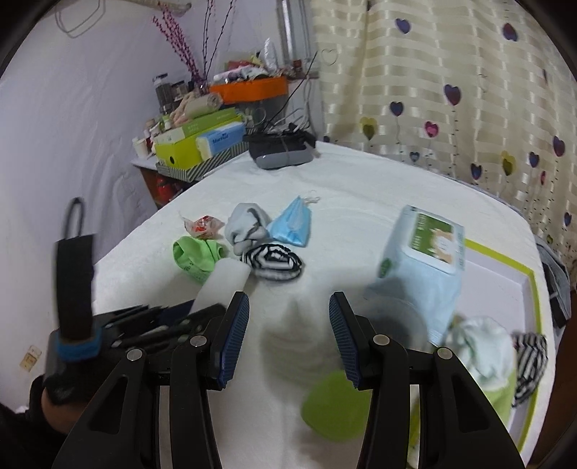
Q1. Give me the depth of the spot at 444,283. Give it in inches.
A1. About 6.4 in

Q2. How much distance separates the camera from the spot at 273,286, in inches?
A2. About 10.2 in

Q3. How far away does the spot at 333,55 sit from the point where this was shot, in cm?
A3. About 43.2 cm

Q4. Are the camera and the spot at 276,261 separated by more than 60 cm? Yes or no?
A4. No

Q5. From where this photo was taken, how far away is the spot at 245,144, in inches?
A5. About 24.2 in

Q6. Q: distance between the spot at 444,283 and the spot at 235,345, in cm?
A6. About 18.2 cm

